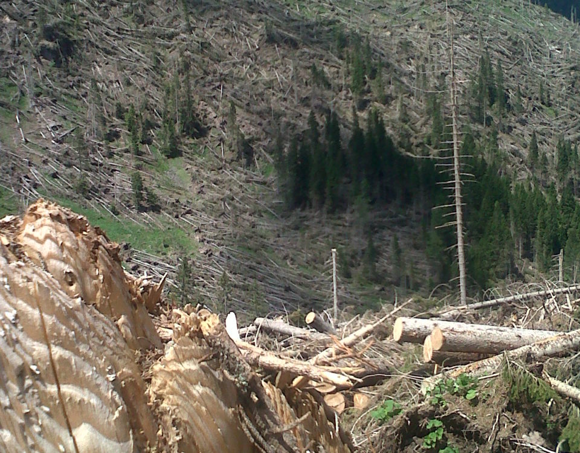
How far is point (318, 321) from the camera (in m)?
7.16
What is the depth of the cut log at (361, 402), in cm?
509.6
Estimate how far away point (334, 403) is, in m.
4.50
